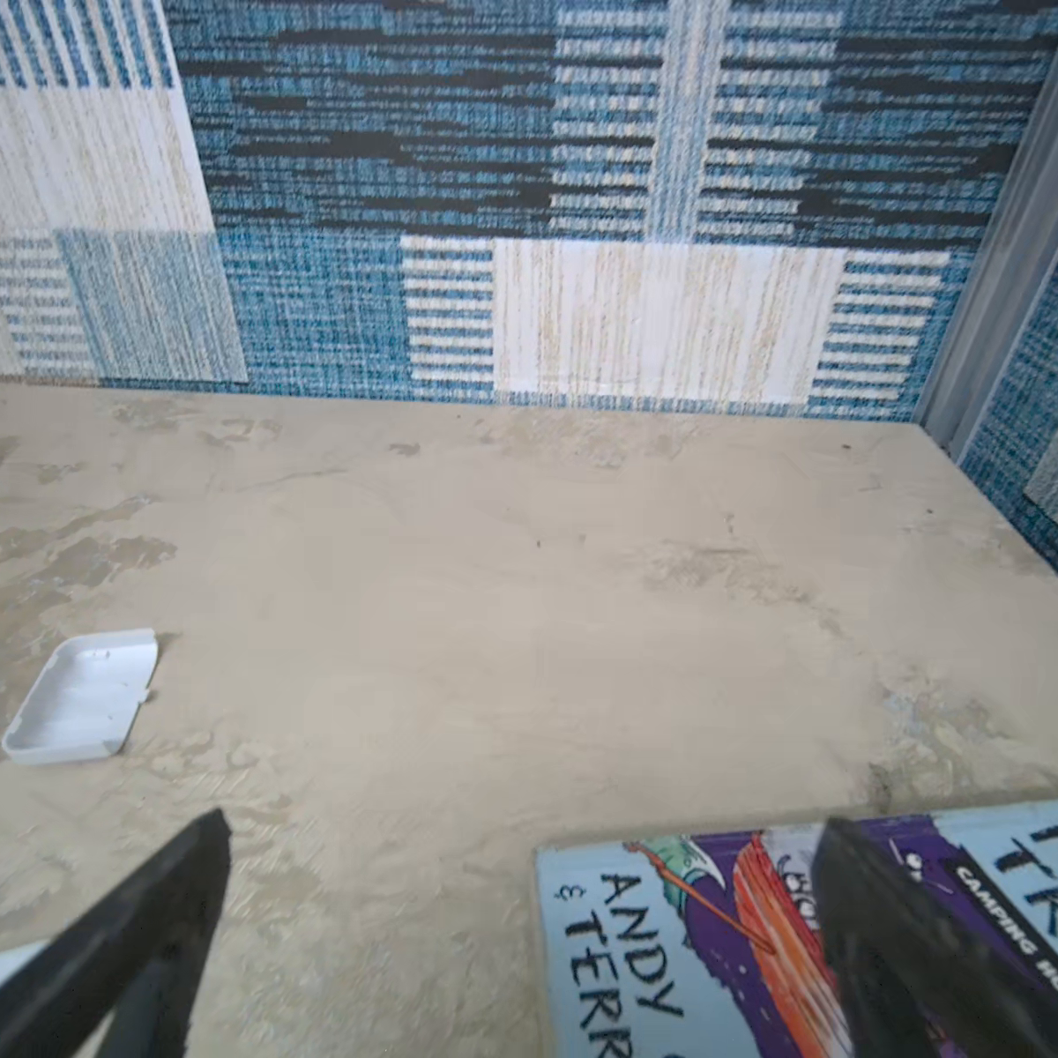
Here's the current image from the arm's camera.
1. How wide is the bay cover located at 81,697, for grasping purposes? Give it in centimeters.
4.5 cm
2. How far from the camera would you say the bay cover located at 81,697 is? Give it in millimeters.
241 mm
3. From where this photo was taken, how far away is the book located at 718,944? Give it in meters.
0.160 m
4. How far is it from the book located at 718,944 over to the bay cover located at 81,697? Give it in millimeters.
247 mm
